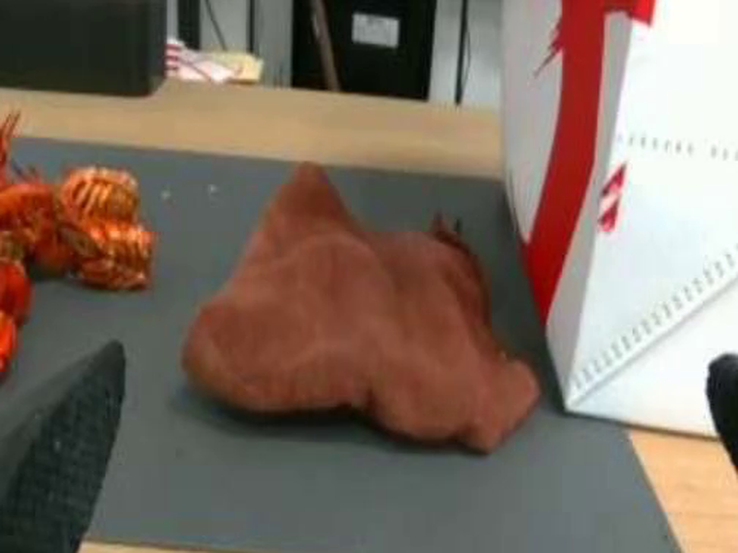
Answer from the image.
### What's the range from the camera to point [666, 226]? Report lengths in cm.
29.9

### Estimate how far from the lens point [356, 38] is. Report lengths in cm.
273.0

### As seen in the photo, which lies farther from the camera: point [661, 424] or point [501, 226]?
point [501, 226]

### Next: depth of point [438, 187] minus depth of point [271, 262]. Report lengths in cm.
22.6

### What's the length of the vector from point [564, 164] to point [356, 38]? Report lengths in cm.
246.8

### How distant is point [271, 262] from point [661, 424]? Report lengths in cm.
19.5

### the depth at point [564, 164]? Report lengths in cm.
34.7

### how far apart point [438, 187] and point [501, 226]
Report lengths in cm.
7.8

